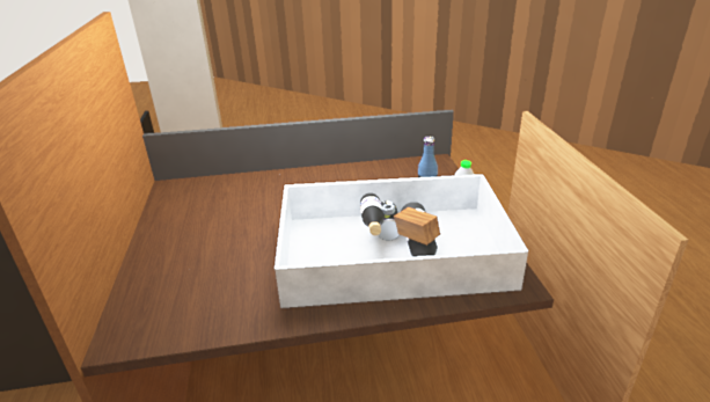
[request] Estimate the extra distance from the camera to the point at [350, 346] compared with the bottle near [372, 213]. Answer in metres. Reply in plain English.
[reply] In this image, the point at [350, 346] is behind the bottle near [372, 213] by roughly 0.78 metres.
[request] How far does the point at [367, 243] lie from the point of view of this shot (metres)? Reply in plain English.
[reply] The point at [367, 243] has a depth from the camera of 1.44 metres.
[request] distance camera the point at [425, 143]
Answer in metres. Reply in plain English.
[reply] The point at [425, 143] sits 1.50 metres from the camera.
